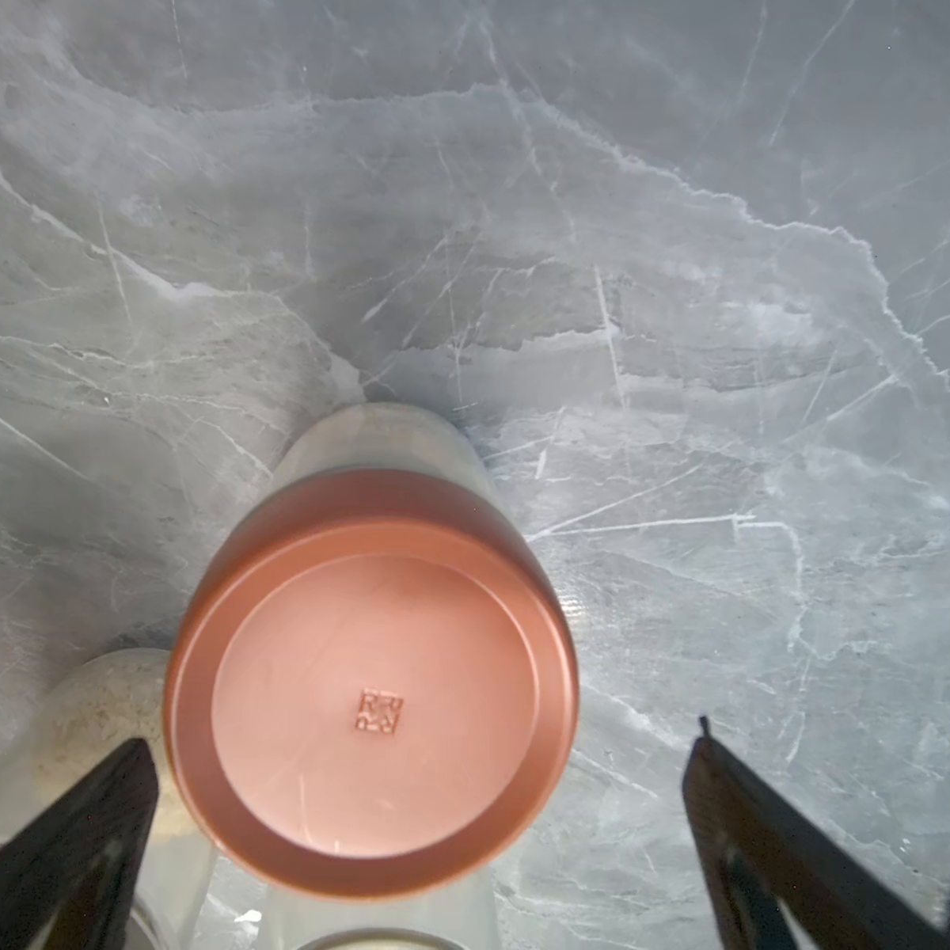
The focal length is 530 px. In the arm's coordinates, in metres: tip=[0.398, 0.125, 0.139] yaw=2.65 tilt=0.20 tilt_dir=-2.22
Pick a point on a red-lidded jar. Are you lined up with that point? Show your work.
Red-lidded jar: at (374, 699)
Going straight down, the gripper lands at: (420, 715)
Offset right in the picture ≈ -0.009 m
Offset up in the picture ≈ 0.003 m
Picture right, in the arm's axes = (cos(yaw), sin(yaw)) = (cos(2.65), sin(2.65)) = (-0.882, 0.472)
Picture up, in the arm's axes = (-sin(yaw), cos(yaw)) = (-0.472, -0.882)
Move = offset right × picture right + offset up × picture up = -0.009 × (-0.882, 0.472) + 0.003 × (-0.472, -0.882) = (0.007, -0.007) m
New position = tip + move = (0.398, 0.125) + (0.007, -0.007) = (0.405, 0.118) m
Length of the move = √(0.007² + (-0.007)²) = 0.010 m
Lined up (within 0.02 m)? 0.010 < 0.02, so yes
